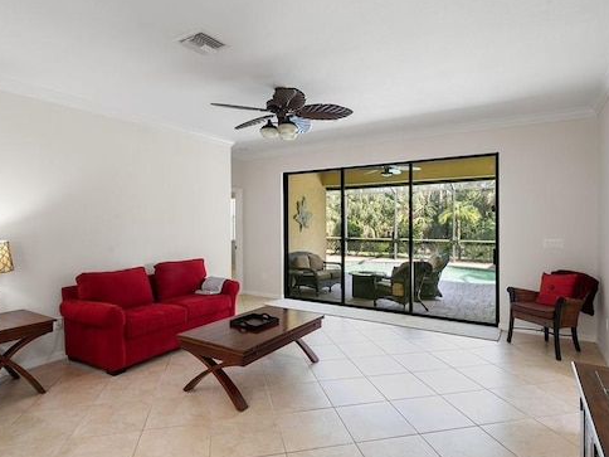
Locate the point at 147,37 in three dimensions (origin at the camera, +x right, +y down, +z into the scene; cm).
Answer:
(-112, -137, 257)

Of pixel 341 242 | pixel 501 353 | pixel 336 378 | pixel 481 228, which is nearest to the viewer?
pixel 336 378

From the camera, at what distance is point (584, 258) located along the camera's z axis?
171 inches

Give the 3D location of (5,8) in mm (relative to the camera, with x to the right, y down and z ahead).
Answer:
(-1850, -1365, 2208)

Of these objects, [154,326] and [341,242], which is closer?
[154,326]

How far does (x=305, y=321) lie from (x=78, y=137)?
124 inches

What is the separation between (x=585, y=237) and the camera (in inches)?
170

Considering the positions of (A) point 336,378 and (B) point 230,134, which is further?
(B) point 230,134

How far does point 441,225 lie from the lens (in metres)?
5.38

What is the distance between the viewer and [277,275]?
674 cm

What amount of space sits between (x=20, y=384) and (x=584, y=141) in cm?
642

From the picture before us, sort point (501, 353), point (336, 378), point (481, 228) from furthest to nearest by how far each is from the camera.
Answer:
1. point (481, 228)
2. point (501, 353)
3. point (336, 378)

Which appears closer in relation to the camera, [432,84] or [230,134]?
[432,84]

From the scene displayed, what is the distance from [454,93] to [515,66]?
0.71 metres

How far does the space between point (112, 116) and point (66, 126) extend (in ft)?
1.81

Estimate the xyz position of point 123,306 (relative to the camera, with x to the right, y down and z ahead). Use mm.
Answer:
(-1953, 842, 3931)

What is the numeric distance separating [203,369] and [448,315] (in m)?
3.56

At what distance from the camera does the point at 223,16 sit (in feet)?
7.54

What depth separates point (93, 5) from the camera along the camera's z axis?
85.8 inches

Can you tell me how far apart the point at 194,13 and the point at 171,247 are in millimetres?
3385

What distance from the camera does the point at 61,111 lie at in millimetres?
3779

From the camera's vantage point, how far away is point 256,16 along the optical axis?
2297 millimetres

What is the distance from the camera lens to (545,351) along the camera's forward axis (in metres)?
3.96
